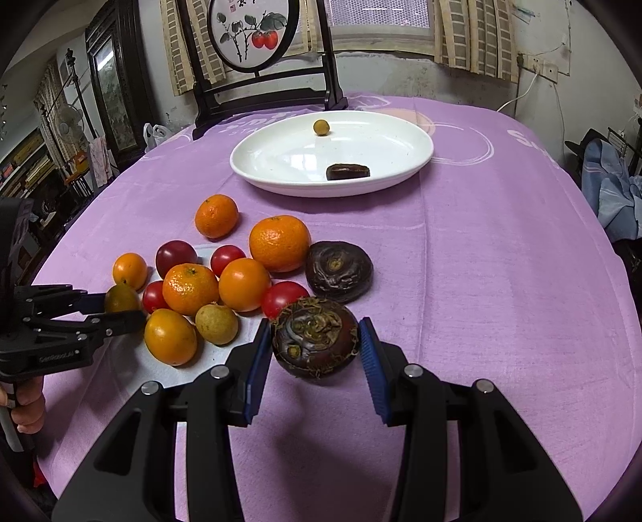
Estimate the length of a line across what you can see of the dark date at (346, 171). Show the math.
Actual size ≈ 4.1 cm
Edges: (325, 173), (369, 169)
Size in the image = sqrt((369 - 325)^2 + (173 - 169)^2) = 44 px
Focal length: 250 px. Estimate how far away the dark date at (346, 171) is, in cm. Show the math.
Distance = focal length * actual size / size in the image = 250 * 4.1 / 44 = 23.3 cm
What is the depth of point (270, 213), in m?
0.240
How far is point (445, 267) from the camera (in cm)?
16.6
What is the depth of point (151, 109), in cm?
108.1
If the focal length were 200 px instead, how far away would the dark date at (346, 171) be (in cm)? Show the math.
Distance = focal length * actual size / size in the image = 200 * 4.1 / 44 = 18.6 cm
